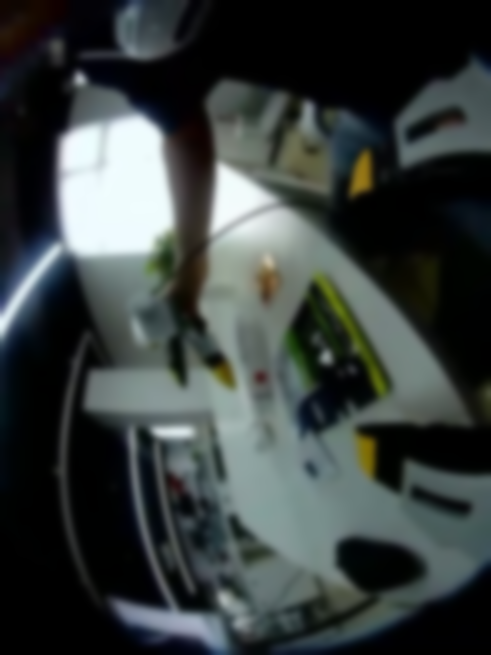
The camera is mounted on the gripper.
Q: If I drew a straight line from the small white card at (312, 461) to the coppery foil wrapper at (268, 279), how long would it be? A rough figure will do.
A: ~243 mm
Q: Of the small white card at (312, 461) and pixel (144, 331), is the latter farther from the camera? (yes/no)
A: Yes
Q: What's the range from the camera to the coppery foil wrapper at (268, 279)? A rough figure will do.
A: Roughly 307 mm from the viewpoint.
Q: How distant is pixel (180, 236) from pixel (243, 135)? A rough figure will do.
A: Looks like 1472 mm.
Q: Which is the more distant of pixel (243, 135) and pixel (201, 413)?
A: That would be pixel (201, 413).
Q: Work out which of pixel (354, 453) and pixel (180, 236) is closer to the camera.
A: The closer one is pixel (354, 453).
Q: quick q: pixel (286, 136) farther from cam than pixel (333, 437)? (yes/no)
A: Yes
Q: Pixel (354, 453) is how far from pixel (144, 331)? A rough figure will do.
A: My estimate is 288 mm.
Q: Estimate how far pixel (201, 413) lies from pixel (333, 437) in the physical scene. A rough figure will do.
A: They're about 2984 mm apart.
